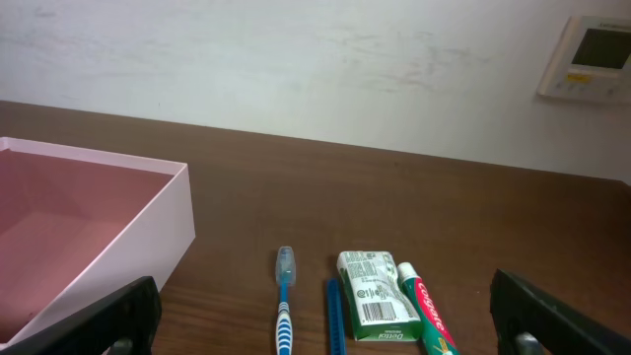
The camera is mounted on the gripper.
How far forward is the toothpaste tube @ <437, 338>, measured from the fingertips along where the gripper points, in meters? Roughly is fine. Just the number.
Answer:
0.11
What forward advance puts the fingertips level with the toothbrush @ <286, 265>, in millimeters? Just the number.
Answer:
169
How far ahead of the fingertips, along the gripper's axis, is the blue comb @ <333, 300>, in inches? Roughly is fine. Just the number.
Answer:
6
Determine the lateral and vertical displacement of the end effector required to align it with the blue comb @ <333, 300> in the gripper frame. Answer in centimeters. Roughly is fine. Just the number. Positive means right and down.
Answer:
+2, +15
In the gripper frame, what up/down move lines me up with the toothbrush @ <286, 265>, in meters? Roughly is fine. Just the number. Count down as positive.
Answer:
+0.13
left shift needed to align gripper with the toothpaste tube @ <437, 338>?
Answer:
Nope
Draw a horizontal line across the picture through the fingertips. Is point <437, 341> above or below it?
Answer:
Below
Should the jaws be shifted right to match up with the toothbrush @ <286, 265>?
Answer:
Nope
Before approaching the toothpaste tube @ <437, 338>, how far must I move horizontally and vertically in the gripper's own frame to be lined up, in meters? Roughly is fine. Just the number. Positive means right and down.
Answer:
+0.10, +0.15
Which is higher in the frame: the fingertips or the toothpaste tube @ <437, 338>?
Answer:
The fingertips
